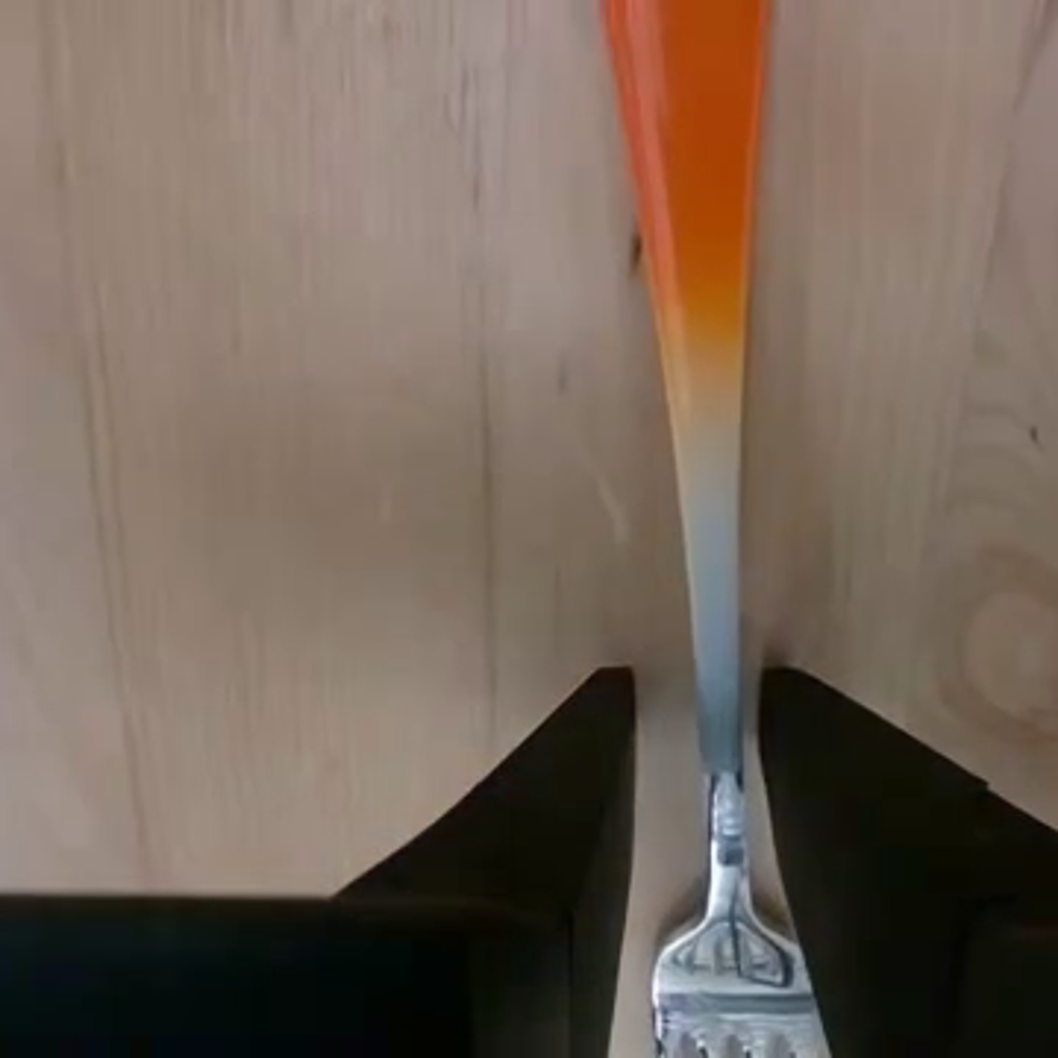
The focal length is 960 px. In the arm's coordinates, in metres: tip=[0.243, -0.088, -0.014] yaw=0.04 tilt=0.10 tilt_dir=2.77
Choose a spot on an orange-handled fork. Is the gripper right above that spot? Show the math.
Orange-handled fork: at (709, 592)
Where the gripper would land: (696, 704)
Error right in the image ≈ 0.002 m
Error up in the image ≈ 0.016 m
Image right, in the arm's axes = (cos(yaw), sin(yaw)) = (cos(0.04), sin(0.04)) = (0.999, 0.040)
Image up, in the arm's axes = (-sin(yaw), cos(yaw)) = (-0.040, 0.999)
Move = error right × image right + error up × image up = 0.002 × (0.999, 0.040) + 0.016 × (-0.040, 0.999) = (0.001, 0.016) m
New position = tip + move = (0.243, -0.088) + (0.001, 0.016) = (0.244, -0.072) m
Distance to move = √(0.001² + 0.016²) = 0.016 m
Lined up (within 0.02 m)? 0.016 < 0.02, so yes
